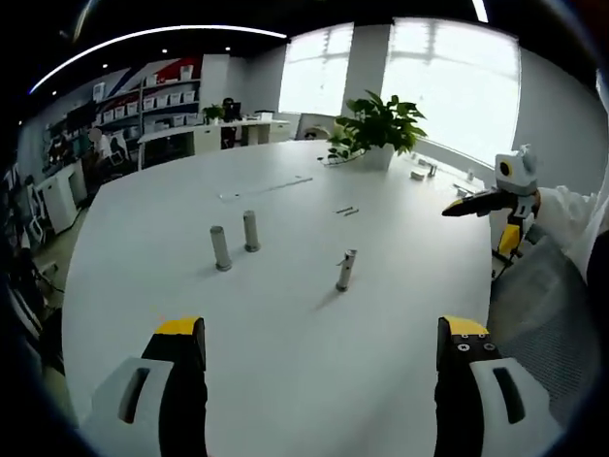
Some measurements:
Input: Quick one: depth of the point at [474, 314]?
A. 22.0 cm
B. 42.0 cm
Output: A
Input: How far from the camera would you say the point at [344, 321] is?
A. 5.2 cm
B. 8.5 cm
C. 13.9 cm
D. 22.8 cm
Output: D
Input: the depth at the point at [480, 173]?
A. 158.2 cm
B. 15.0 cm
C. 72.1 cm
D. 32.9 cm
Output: A
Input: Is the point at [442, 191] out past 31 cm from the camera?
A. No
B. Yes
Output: B
